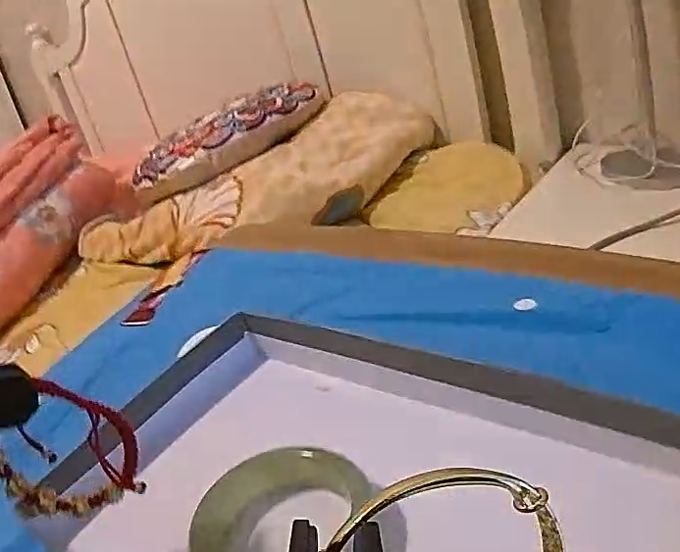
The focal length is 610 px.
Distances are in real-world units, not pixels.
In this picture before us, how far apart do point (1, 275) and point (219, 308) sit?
0.781m

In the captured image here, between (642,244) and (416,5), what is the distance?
0.591 metres

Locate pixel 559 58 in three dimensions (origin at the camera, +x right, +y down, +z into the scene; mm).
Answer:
(360, -378, 925)

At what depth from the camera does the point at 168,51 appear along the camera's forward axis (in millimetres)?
1398

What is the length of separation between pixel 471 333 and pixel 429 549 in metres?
0.136

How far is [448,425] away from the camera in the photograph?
264 millimetres

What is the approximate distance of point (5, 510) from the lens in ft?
0.953

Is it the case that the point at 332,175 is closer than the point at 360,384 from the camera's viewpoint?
No

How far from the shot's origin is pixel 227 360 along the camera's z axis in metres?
0.339

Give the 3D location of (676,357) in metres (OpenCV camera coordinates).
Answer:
(0.163, 0.033, 0.259)

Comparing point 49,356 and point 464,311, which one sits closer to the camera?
point 464,311

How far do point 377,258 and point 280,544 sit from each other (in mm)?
233

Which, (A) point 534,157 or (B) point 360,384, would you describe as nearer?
(B) point 360,384

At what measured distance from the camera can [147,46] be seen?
56.26 inches

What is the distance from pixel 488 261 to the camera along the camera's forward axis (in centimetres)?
37.9

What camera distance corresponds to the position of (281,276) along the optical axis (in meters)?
0.433

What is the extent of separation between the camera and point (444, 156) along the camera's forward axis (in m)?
0.994

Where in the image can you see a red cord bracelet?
(74, 461)
